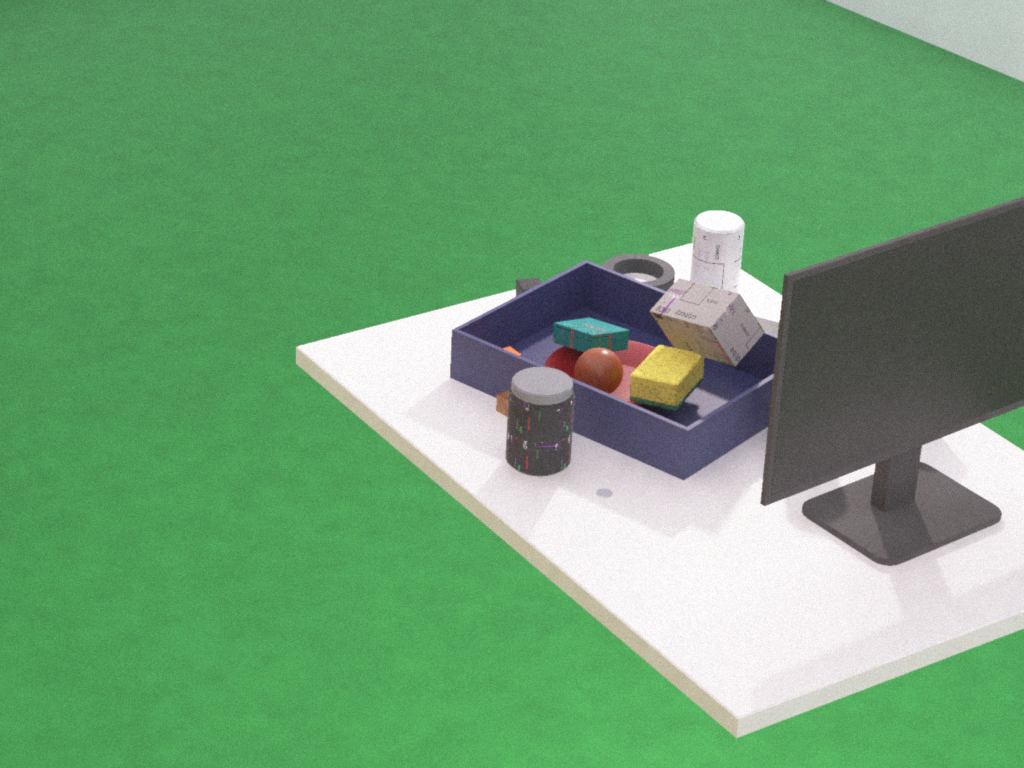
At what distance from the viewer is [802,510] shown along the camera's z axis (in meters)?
3.386

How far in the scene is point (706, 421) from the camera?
344.3 cm

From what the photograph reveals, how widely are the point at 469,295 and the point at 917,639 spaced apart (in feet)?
8.579

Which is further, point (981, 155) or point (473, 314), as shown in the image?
point (981, 155)

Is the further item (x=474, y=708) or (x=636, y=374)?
(x=474, y=708)

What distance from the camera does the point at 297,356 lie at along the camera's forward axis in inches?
146.81

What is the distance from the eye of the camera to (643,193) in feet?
20.169

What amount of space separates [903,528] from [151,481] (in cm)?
196.5

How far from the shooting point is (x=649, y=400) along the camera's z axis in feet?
11.688

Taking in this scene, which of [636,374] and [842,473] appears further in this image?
[636,374]

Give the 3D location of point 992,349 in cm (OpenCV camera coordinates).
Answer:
(60.9, -4.4, 336.3)

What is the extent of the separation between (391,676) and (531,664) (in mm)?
239

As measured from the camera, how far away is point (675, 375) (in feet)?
11.669

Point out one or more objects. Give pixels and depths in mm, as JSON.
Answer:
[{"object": "sponge", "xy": [666, 377], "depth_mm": 3551}]

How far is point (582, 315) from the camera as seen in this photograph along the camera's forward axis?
3.839m

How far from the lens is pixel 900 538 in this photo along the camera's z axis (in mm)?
3329

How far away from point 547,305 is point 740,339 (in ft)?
1.138

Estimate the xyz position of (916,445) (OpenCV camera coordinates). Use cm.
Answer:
(51.1, 7.8, 334.9)
